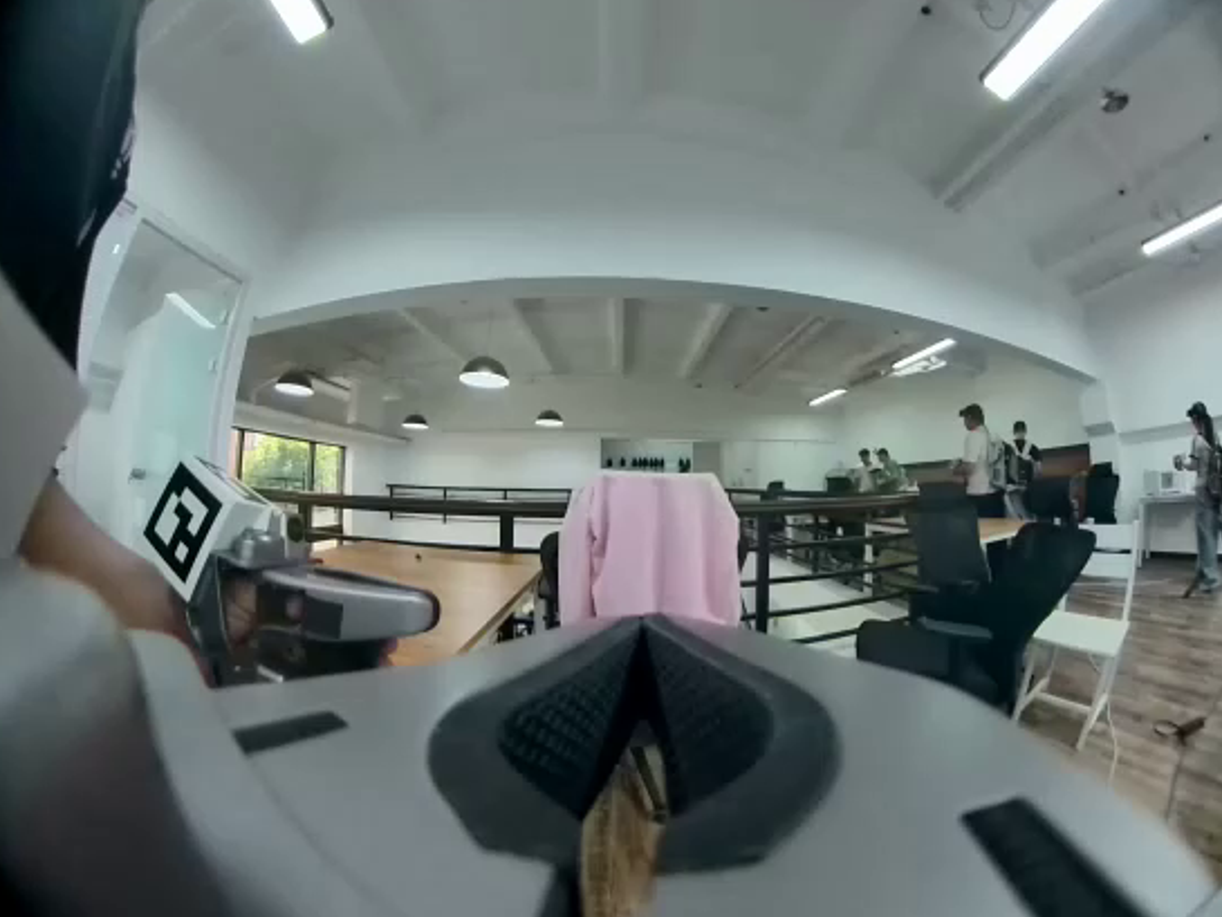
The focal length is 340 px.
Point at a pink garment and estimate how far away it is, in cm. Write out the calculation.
Pixel: (646, 543)
Opposite edges: (561, 549), (736, 549)
Span in pixels = 736 - 561 = 175 px
Real span ~ 38.5 cm
Distance = focal length * real span / span in pixels = 340 * 38.5 / 175 = 74.8 cm
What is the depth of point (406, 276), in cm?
163.4
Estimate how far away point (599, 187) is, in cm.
180.0
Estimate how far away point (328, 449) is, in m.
5.112
